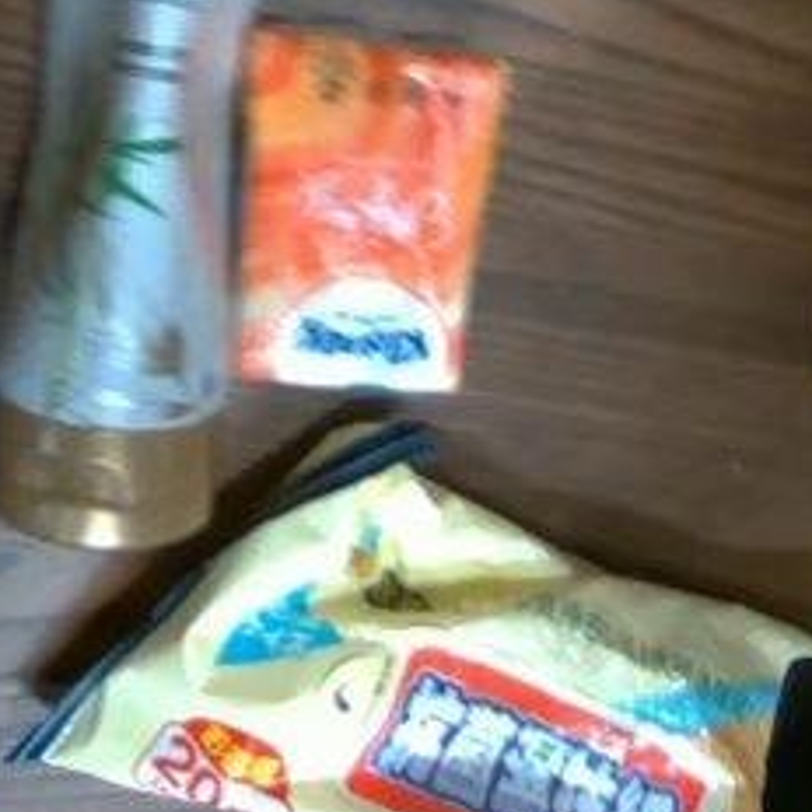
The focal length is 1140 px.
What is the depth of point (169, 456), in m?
0.222
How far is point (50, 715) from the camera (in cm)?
28.0
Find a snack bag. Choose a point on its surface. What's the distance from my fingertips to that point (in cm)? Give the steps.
Where the fingertips would meet: at (346, 723), depth ≈ 9.5 cm
Snack bag: at (372, 120), depth ≈ 22.6 cm
Forward = object depth − fingertip depth = 22.6 − 9.5 = 13.1 cm
Right of the fingertips ≈ 0.4 cm
Down from the fingertips ≈ -7.3 cm
Distance = √(forward² + right² + down²) = √(13.1² + 0.4² + (-7.3)²) = 15.0 cm
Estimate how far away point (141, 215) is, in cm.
19.9
